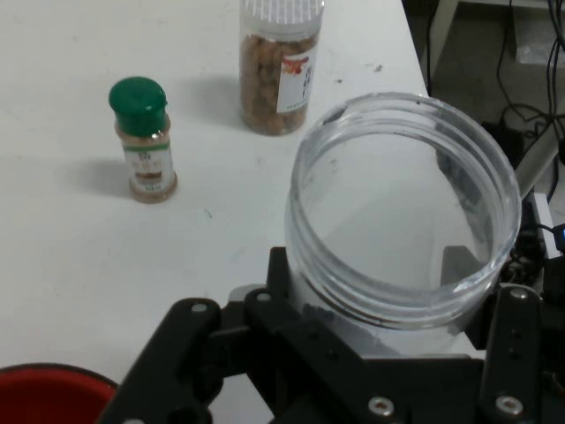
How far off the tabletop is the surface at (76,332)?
0.0 inches
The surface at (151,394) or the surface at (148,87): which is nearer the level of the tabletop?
The surface at (148,87)
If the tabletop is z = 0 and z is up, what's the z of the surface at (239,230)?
0.0 inches
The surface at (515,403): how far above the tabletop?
10.1 inches
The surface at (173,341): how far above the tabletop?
9.1 inches
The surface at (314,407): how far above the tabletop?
9.7 inches
